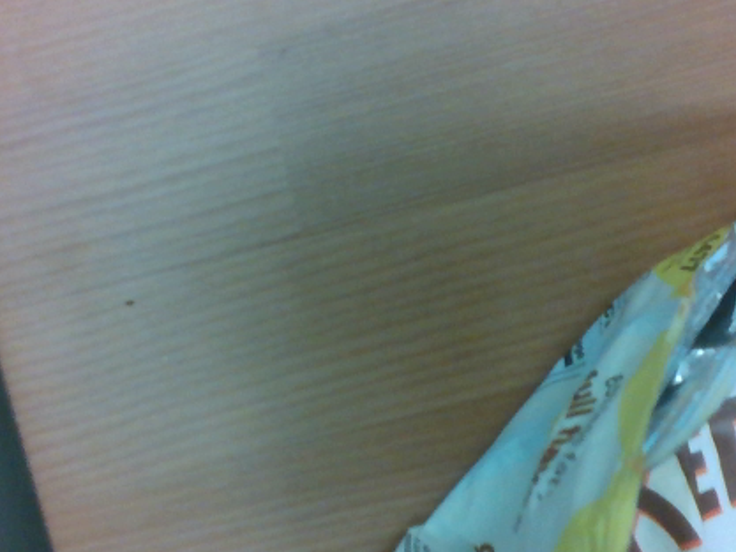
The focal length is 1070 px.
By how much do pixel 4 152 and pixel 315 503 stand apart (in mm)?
99

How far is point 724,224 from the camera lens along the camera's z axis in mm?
225

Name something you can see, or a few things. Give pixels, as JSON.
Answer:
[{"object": "chip bag", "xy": [678, 522]}]

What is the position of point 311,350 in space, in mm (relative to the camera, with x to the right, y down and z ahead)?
(-12, 16, 228)

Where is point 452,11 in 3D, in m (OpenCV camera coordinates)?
(0.017, -0.054, 0.217)

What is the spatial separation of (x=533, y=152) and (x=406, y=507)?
0.08 m

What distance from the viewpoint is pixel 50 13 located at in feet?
0.71

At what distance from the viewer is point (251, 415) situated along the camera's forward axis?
0.752 ft

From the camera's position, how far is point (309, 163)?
0.22 m

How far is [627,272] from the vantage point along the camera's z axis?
226 millimetres

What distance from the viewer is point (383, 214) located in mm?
223

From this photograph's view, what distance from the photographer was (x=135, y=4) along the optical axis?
0.22 metres

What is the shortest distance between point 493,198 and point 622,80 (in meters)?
0.04

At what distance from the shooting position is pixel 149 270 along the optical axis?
225 millimetres

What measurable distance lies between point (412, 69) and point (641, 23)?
0.05 meters
